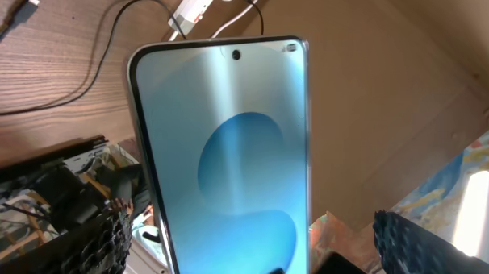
- What's the remaining forward stroke to the phone at (220, 107) in cm?
- 2.7 centimetres
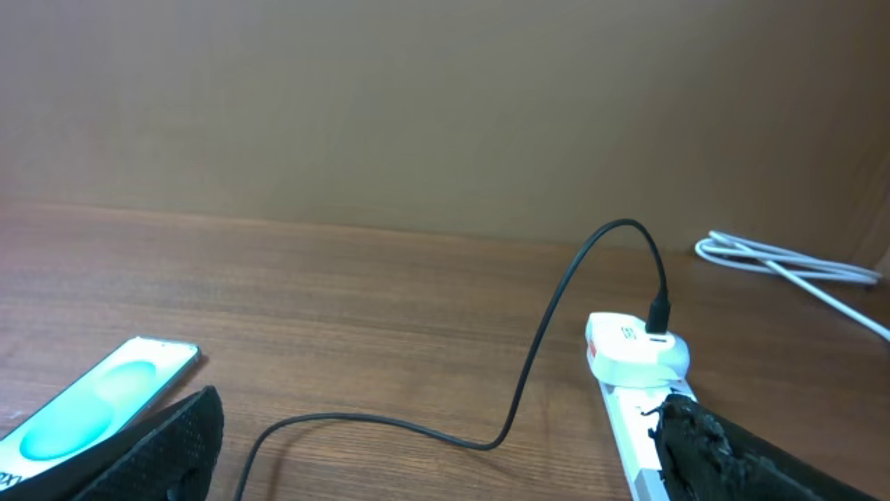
- What's the remaining forward stroke to the phone in cm?
- 18.4 centimetres
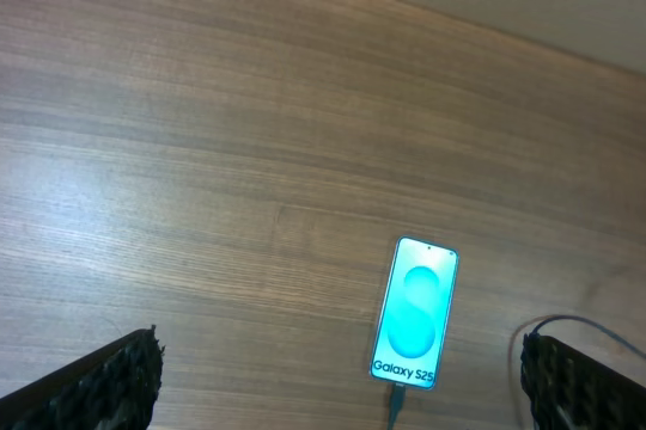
- What's the remaining forward stroke to the phone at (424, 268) in cm?
- 27.7 centimetres
